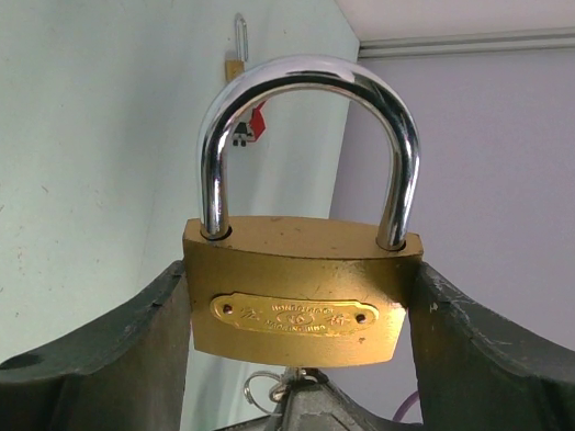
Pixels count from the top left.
Of point (557,313) and point (232,241), is the latter farther from the camera?
(1) No
(2) Yes
1
Is point (437,340) more in the foreground than point (122,95)?
(1) Yes
(2) No
1
Could you work out the distance between point (557,313) and point (232,241)?
(1) 1820 mm
(2) 1169 mm
(3) 751 mm
3
Say whether point (98,0) is located less than 330 mm from the camera that shot this.
(1) Yes
(2) No
2
distance point (164,108) and point (437,340)
(1) 265 mm
(2) 442 mm
2
Depth-wise, how much farther is point (164,108) than point (60,63)?
(1) 153 mm
(2) 46 mm
(3) 69 mm
(4) 103 mm
4
